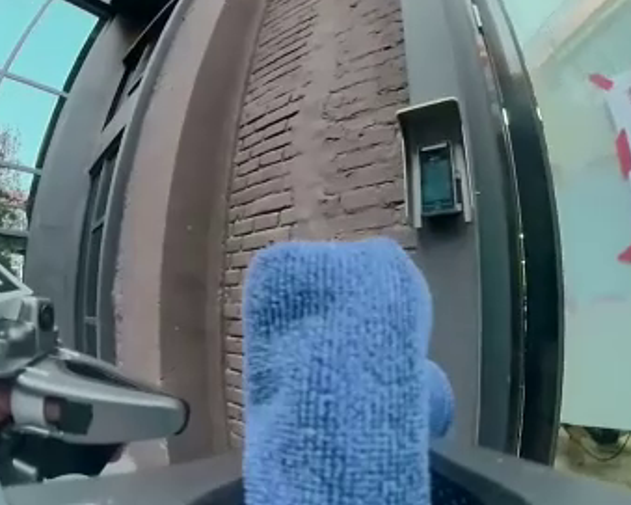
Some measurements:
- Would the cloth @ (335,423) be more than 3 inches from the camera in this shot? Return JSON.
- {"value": false}
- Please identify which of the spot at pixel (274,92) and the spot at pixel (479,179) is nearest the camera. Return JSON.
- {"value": "spot at pixel (479,179)"}
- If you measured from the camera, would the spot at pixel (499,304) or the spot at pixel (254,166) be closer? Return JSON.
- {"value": "spot at pixel (499,304)"}
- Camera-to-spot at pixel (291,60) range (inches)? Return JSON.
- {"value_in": 45.1}
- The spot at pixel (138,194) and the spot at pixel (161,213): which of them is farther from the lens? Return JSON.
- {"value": "spot at pixel (138,194)"}
